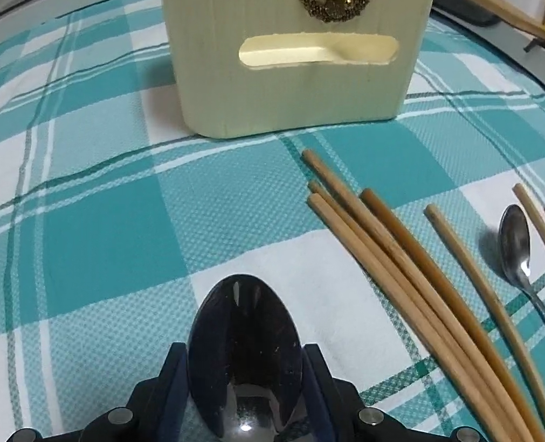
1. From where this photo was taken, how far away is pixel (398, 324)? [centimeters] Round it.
13
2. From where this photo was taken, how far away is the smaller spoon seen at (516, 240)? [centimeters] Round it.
14
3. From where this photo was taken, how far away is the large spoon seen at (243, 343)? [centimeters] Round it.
10
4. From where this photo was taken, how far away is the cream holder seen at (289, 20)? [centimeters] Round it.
15
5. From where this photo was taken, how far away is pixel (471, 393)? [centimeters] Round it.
11
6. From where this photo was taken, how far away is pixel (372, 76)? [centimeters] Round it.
19
